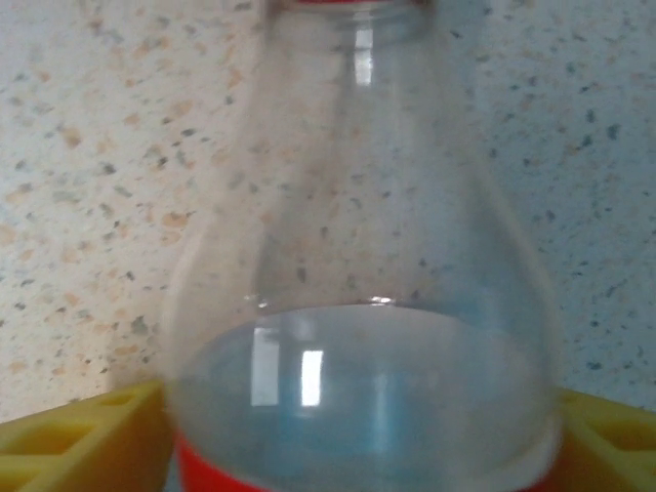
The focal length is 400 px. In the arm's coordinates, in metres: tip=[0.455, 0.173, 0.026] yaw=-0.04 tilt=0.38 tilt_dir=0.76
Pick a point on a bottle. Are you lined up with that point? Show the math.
Bottle: at (361, 322)
Where the gripper would land: (335, 399)
Offset right in the picture ≈ 0.008 m
Offset up in the picture ≈ 0.016 m
Picture right, in the arm's axes = (cos(yaw), sin(yaw)) = (cos(-0.04), sin(-0.04)) = (0.999, -0.040)
Picture up, in the arm's axes = (-sin(yaw), cos(yaw)) = (0.040, 0.999)
Move = offset right · picture right + offset up · picture up = 0.008 · (0.999, -0.040) + 0.016 · (0.040, 0.999) = (0.009, 0.016) m
New position = tip + move = (0.455, 0.173) + (0.009, 0.016) = (0.464, 0.189) m
Distance to move = √(0.009² + 0.016²) = 0.018 m
Lined up (within 0.02 m)? 0.018 < 0.02, so yes
